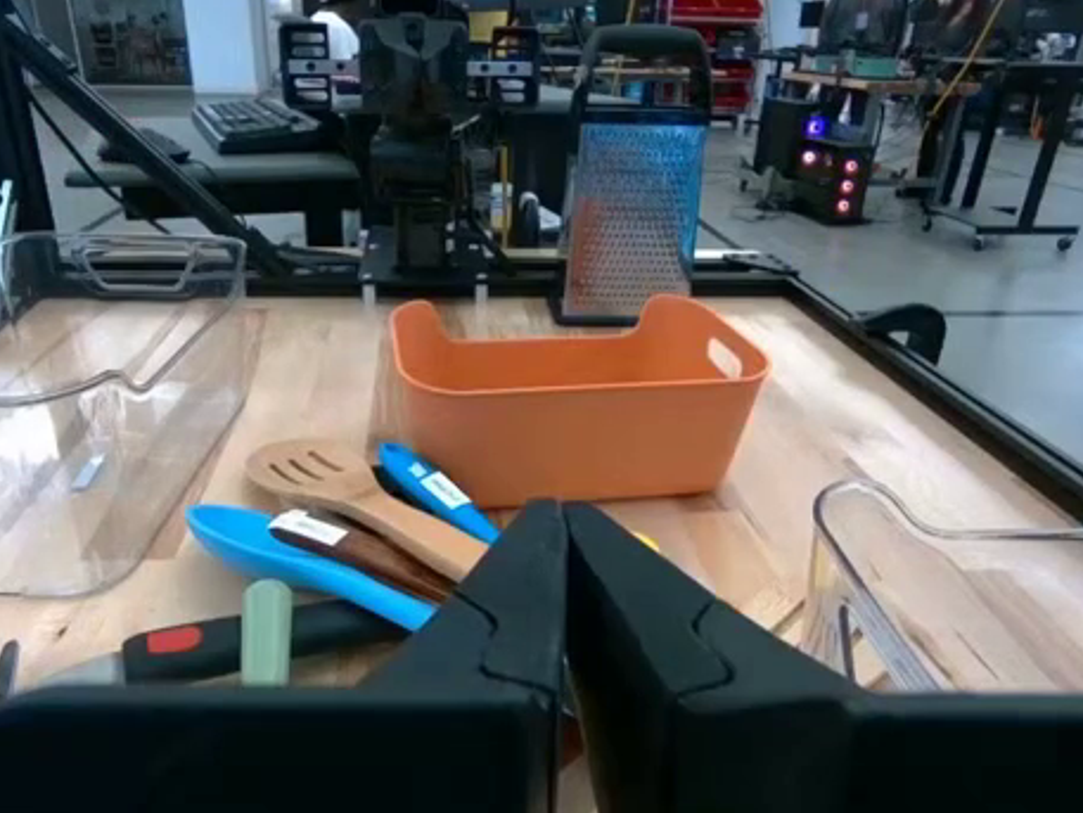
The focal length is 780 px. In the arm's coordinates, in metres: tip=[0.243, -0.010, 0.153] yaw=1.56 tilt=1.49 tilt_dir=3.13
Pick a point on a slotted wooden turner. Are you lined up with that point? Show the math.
Slotted wooden turner: at (302, 470)
Spot straight below the gripper: below the image
Error right in the image ≈ -0.108 m
Error up in the image ≈ 0.278 m
Image right, in the arm's axes = (cos(yaw), sin(yaw)) = (cos(1.56), sin(1.56)) = (0.011, 1.000)
Image up, in the arm's axes = (-sin(yaw), cos(yaw)) = (-1.000, 0.011)
Move = error right · image right + error up · image up = -0.108 · (0.011, 1.000) + 0.278 · (-1.000, 0.011) = (-0.279, -0.105) m
Target = tip + move = (0.243, -0.010) + (-0.279, -0.105) = (-0.036, -0.115) m
Length of the move = √((-0.279)² + (-0.105)²) = 0.298 m
Lined up (within 0.02 m)? 0.298 ≥ 0.02, so no
